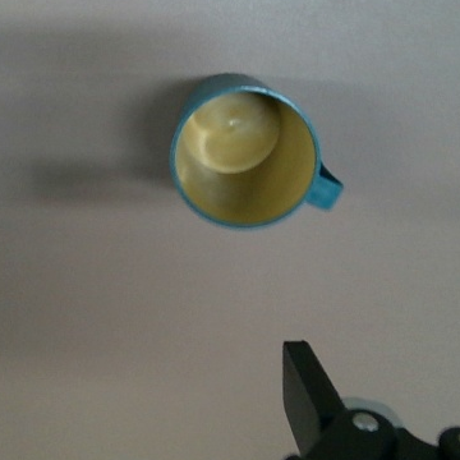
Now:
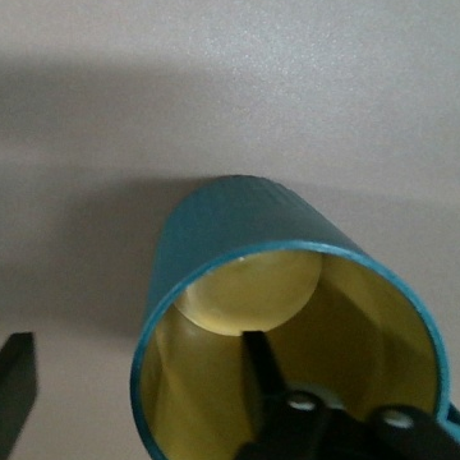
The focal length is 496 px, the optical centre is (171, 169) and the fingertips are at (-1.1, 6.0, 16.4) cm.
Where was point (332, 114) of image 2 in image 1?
[281, 31]
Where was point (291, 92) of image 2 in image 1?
[255, 20]
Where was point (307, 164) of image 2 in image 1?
[268, 63]
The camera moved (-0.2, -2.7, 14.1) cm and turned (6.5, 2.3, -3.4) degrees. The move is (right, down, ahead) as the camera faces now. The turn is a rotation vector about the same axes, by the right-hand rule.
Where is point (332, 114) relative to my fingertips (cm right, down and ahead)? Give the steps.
Same point in image 1: (281, 31)
Lens distortion: small
With the camera's turn undone = (281, 31) rotated by (-6.5, -2.3, 3.4) degrees = (264, 97)
Disparity in x = 264 − 332 = -68 px
Pixels from centre = 264 − 171 = 93 px
Depth = (focal length × move right − pixels from centre × move ahead) / disparity = (496 × (-0.2) − 93 × 14.1) / (-68) = (-99.2 − 1311.3) / (-68) = -1410.5 / (-68) = 20.7 cm
Right of the camera = (x − centre x) × depth / focal length = (332 − 171) × 20.7 / 496 = 6.7 cm
Down from the camera = (y − centre y) × depth / focal length = (114 − 169) × 20.7 / 496 = -2.3 cm
From the fingertips = (right, down, depth) − fingertips = (6.7, -2.3, 20.7) − (-1.1, 6.0, 16.4) = (7.8, -8.3, 4.3) cm
Between the fingers? no
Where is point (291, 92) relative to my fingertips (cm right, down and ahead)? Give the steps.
Same point in image 1: (255, 20)
Lens distortion: small
With the camera's turn undone = (255, 20) rotated by (-6.5, -2.3, 3.4) degrees = (239, 85)
Disparity in x = 239 − 291 = -52 px
Pixels from centre = 239 − 171 = 68 px
Depth = (focal length × move right − pixels from centre × move ahead) / disparity = (496 × (-0.2) − 68 × 14.1) / (-52) = (-99.2 − 958.8) / (-52) = -1058 / (-52) = 20.3 cm
Right of the camera = (x − centre x) × depth / focal length = (291 − 171) × 20.3 / 496 = 4.9 cm
Down from the camera = (y − centre y) × depth / focal length = (92 − 169) × 20.3 / 496 = -3.2 cm
From the fingertips = (right, down, depth) − fingertips = (4.9, -3.2, 20.3) − (-1.1, 6.0, 16.4) = (6.0, -9.2, 3.9) cm
Between the fingers? no
